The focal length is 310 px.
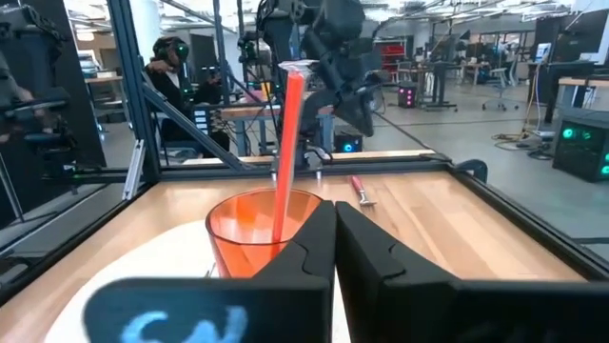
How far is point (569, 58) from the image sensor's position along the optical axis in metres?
3.07

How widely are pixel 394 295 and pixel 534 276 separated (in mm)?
433

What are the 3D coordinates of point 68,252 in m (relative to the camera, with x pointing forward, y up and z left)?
(0.487, -0.130, 0.373)

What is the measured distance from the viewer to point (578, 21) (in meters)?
2.99

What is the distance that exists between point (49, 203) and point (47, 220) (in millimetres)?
392

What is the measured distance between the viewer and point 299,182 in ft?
2.38

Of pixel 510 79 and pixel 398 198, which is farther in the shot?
pixel 510 79

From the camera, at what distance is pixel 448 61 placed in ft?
14.74

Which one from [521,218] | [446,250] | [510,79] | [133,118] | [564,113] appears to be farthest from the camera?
[510,79]

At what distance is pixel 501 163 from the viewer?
3.04m

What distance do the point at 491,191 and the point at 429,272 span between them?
2.045 ft

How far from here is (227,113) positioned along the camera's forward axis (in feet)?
6.46

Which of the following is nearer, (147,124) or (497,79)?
(147,124)

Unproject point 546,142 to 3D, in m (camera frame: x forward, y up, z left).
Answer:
(3.296, 0.307, -2.619)

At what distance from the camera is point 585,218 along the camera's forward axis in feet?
6.58

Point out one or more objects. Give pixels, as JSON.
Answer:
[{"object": "red straw", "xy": [288, 143]}, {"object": "person", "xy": [171, 57]}]

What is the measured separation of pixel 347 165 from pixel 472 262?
1.358ft

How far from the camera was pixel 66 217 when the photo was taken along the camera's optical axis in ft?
7.97
